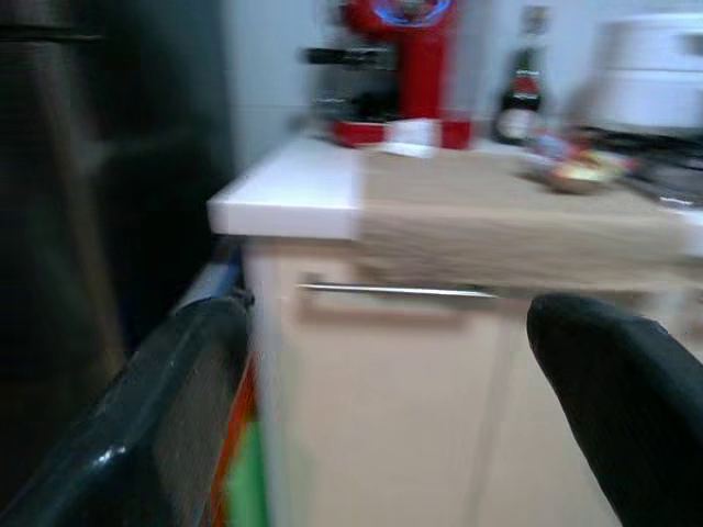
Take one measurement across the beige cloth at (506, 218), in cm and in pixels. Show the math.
Physical span ≈ 32.7 cm
Endpoints: (362, 214), (682, 225)
Span in the image = √((682 - 362)² + (225 - 214)²) = 320 px
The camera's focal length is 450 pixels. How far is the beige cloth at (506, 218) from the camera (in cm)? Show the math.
Distance = focal length · physical span / span in the image = 450 · 32.7 / 320 = 46.0 cm
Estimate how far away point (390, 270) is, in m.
0.473
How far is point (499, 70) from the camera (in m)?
0.887
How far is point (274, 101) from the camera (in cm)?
95.2
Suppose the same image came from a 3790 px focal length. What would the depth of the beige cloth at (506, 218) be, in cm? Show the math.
Distance = focal length · physical span / span in the image = 3790 · 32.7 / 320 = 387.3 cm
